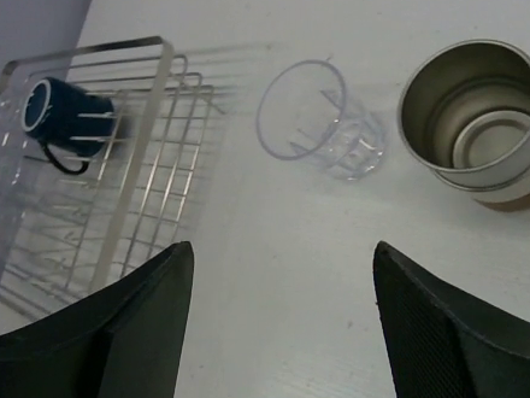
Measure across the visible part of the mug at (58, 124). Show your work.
True size: about 10.9 cm
Edges: (23, 110), (105, 143)
Size in pixels = sqrt((105 - 23)^2 + (143 - 110)^2) = 88 px
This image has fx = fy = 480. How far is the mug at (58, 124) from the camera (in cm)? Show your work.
Depth = focal length * true size / size in pixels = 480 * 10.9 / 88 = 59.5 cm
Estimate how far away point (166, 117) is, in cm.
60.9
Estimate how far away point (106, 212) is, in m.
0.633
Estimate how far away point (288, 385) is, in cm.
40.3
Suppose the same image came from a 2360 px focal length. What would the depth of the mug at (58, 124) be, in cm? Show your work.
Depth = focal length * true size / size in pixels = 2360 * 10.9 / 88 = 292.3 cm
